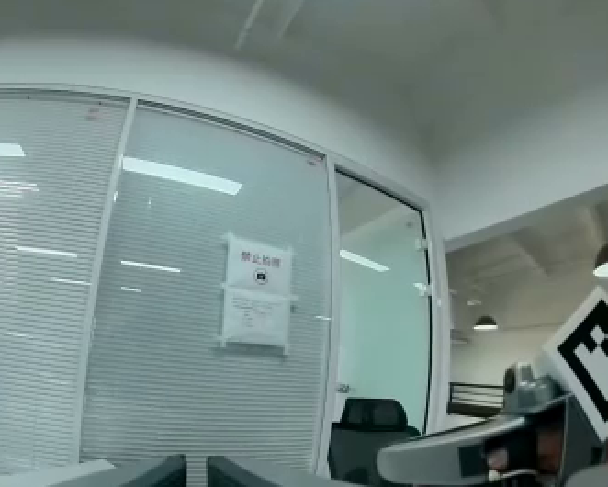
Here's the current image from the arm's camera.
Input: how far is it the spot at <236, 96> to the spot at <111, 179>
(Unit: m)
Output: ~0.93 metres
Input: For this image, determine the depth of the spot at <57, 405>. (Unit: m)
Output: ~0.60 metres
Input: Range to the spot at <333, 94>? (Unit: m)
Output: ~2.14 metres
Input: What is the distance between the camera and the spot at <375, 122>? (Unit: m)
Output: ~2.30 metres
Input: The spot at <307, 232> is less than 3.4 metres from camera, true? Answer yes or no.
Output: Yes
